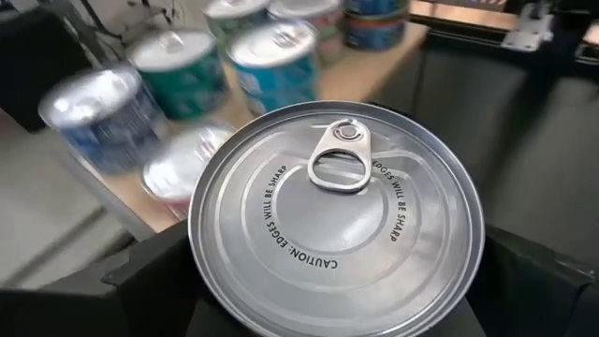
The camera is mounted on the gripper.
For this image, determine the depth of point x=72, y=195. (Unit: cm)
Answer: 162.9 centimetres.
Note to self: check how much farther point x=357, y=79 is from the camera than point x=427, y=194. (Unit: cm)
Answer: 26.0 centimetres.
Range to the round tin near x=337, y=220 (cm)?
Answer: 9.0 centimetres.
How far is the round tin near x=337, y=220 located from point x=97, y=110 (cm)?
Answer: 24.8 centimetres.
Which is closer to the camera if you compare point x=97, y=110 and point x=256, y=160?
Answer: Point x=256, y=160.
